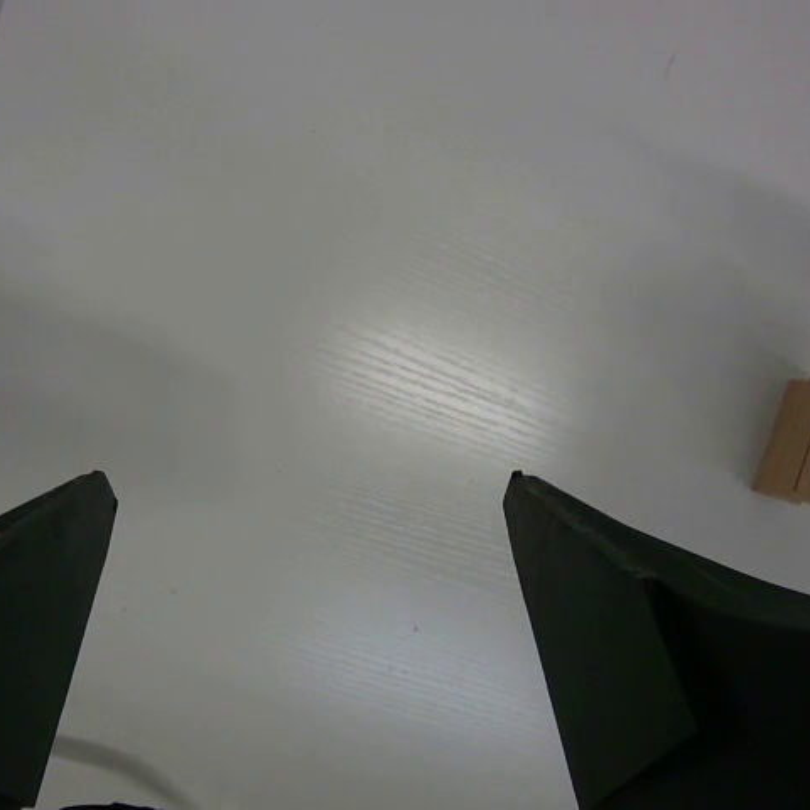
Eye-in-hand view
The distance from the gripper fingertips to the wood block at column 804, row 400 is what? 383 mm
